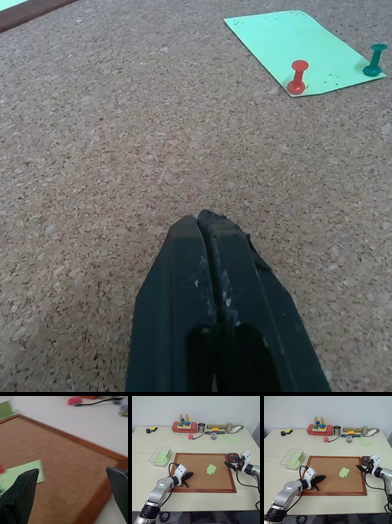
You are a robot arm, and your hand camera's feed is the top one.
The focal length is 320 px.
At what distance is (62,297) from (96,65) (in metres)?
0.116

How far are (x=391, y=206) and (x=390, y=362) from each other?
0.174 feet

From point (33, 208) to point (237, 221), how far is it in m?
0.070

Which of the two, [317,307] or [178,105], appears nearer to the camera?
[317,307]

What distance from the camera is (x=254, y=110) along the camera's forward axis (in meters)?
0.143

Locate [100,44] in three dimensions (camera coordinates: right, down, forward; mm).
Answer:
(-51, -81, 168)

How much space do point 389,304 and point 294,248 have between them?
0.099 ft

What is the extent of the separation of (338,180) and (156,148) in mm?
70

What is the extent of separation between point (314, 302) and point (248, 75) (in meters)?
0.109

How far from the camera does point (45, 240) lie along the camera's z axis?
0.101 m

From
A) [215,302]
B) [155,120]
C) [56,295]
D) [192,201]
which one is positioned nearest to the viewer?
[215,302]

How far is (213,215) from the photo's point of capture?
0.336 feet

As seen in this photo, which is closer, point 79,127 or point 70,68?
point 79,127

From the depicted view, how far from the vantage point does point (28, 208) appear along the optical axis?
0.352 ft

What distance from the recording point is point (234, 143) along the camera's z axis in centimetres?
13.1

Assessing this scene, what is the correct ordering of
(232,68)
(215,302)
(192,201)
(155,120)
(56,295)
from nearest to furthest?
(215,302) → (56,295) → (192,201) → (155,120) → (232,68)

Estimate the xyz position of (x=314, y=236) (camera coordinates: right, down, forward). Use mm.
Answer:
(39, 13, 108)

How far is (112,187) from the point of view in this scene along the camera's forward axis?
0.376ft

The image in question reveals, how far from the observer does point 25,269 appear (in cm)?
9.5

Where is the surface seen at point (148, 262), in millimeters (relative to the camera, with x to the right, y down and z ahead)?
(-15, 21, 99)

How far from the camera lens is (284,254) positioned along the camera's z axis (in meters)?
0.104

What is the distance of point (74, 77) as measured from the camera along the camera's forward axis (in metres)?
0.150

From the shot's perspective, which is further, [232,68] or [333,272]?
[232,68]
